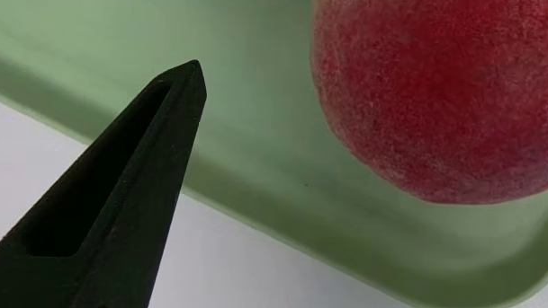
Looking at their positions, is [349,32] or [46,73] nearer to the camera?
[349,32]

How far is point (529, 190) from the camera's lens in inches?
4.44

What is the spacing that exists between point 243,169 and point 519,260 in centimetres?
9.2

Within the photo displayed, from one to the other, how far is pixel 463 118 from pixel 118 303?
0.206 ft

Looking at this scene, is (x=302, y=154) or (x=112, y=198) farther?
(x=302, y=154)

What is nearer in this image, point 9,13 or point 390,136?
point 390,136

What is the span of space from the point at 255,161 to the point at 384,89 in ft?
0.292

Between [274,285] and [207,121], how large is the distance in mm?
60

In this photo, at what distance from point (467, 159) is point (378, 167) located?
0.021 meters

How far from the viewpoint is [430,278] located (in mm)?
186

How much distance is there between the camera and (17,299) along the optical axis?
0.079 m

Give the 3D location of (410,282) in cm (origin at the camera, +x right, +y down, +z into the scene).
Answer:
(4.4, 4.1, 18.7)

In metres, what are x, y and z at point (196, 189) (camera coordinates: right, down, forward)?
(-0.023, 0.011, 0.190)

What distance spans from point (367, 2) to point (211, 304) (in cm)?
14.2

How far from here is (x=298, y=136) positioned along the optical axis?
0.182m

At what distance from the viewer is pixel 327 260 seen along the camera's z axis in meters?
0.185

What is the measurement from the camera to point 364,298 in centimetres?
19.7

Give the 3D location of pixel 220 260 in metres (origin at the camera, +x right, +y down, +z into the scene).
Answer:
(-0.017, 0.036, 0.206)

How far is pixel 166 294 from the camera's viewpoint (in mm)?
217

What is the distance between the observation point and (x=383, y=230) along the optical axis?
0.186 metres

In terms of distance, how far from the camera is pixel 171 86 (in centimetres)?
12.1
